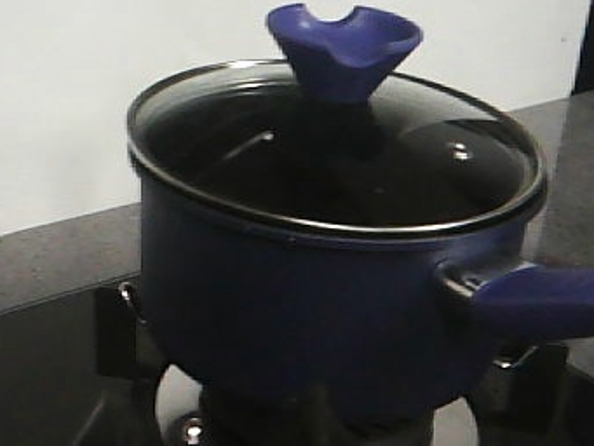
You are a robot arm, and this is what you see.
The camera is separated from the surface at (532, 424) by 43.9 cm.
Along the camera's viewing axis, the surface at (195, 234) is 30.8 cm out.
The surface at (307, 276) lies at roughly 29.7 cm from the camera.
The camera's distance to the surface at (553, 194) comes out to 72.2 cm.
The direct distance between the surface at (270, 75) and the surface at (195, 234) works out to 12.3 cm.
